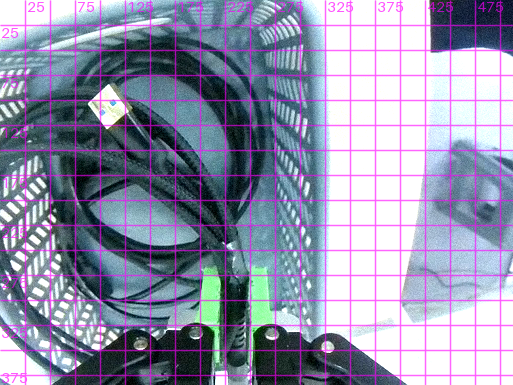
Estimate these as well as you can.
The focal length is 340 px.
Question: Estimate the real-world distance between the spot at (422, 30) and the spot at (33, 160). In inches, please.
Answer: Roughly 13.9 in.

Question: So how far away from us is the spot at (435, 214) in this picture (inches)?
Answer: Roughly 53.8 in.

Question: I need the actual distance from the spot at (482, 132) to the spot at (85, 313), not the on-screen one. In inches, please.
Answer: Roughly 59.5 in.

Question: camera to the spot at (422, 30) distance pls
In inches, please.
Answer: Roughly 10.2 in.

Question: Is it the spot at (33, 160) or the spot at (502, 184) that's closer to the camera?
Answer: The spot at (33, 160).

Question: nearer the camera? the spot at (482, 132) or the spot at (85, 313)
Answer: The spot at (85, 313).

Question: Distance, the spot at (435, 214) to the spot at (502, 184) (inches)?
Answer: Roughly 15.3 in.

